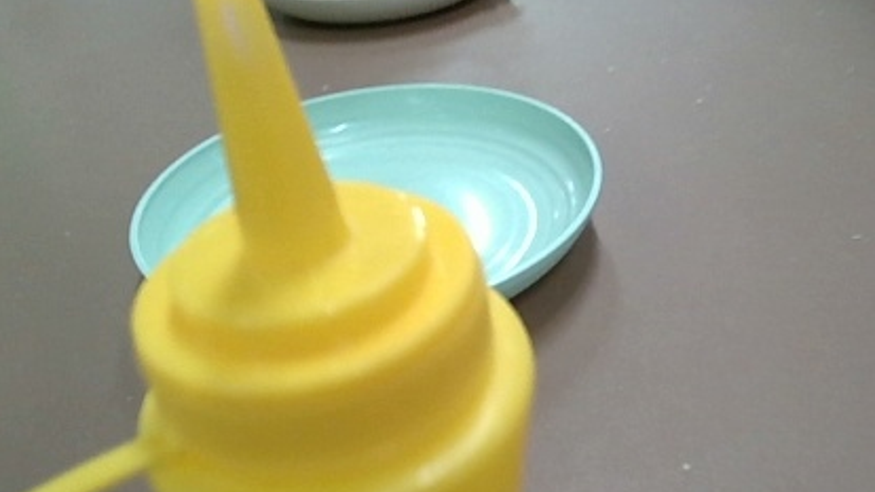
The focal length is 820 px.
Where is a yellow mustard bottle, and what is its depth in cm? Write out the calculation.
Pixel: (339, 486)
Edge pixels: (144, 406), (534, 383)
Size in pixels = sqrt((534 - 144)**2 + (406 - 383)**2) = 391 px
Physical size ~ 4.1 cm
Depth = focal length * physical size / size in pixels = 820 * 4.1 / 391 = 8.6 cm
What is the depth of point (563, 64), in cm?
51.0
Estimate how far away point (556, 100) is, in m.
0.468
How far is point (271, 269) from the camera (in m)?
0.077
